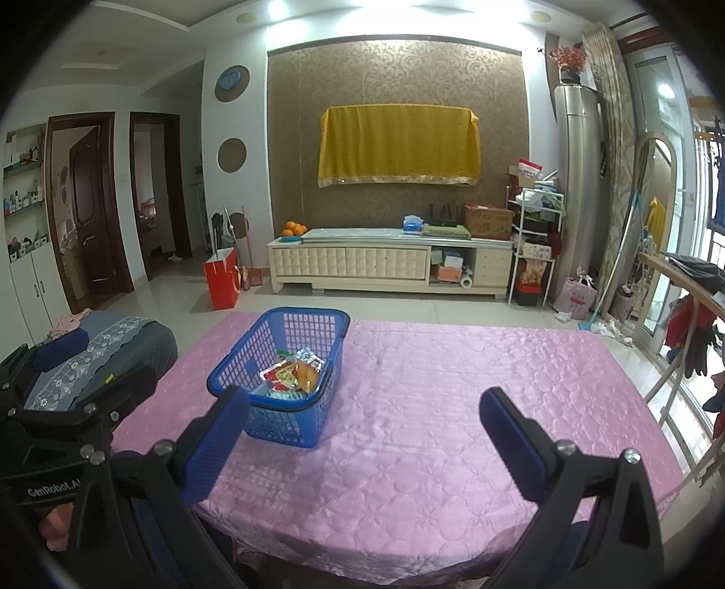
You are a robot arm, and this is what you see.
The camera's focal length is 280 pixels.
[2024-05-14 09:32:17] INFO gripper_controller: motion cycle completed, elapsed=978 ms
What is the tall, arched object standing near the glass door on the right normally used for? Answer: It is a mirror, normally used for viewing one's own reflection.
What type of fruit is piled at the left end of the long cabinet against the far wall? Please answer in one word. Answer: Oranges
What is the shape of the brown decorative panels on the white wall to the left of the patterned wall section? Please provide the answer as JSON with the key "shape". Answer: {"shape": "circle"}
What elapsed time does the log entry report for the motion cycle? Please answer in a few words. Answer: 978 ms
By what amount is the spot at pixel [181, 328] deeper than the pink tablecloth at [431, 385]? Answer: 1.08 meters
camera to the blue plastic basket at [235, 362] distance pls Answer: 0.43 meters
